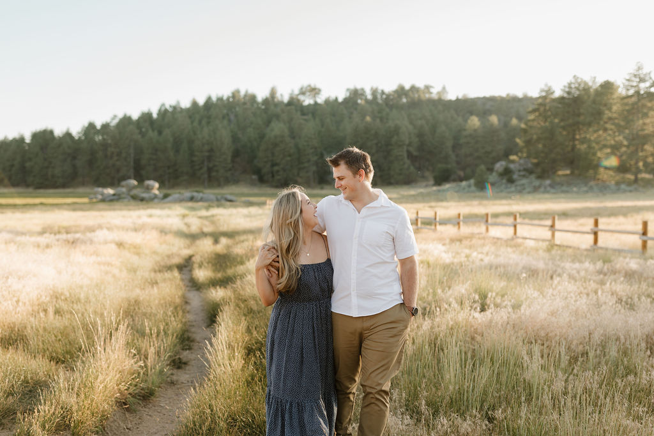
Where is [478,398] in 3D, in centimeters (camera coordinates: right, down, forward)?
(137, 163, 364)

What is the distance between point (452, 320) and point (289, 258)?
3.22 metres

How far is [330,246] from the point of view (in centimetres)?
299

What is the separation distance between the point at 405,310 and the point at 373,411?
28.2 inches

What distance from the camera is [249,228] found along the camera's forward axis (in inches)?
837

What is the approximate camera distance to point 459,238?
17.0 metres

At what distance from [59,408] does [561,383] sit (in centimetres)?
451

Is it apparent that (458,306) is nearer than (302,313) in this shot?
No

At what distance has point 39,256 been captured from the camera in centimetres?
1012

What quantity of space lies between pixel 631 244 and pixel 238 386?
16316 millimetres

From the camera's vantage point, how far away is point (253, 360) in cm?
469

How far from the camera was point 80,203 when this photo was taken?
52.2m

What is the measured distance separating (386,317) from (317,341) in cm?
52

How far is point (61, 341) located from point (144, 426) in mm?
2097

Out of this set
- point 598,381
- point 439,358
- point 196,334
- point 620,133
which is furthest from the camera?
point 620,133

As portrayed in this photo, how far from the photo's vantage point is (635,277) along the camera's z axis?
858 centimetres

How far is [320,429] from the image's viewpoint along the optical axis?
275cm

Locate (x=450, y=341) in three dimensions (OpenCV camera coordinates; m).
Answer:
(1.40, 1.40, 4.57)

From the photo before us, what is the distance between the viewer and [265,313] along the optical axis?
20.1 feet

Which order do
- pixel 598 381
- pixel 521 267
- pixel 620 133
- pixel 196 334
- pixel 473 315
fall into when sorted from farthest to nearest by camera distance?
1. pixel 620 133
2. pixel 521 267
3. pixel 196 334
4. pixel 473 315
5. pixel 598 381

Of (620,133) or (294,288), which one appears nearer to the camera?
(294,288)

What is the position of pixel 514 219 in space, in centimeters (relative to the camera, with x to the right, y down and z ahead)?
(801, 8, 1725)
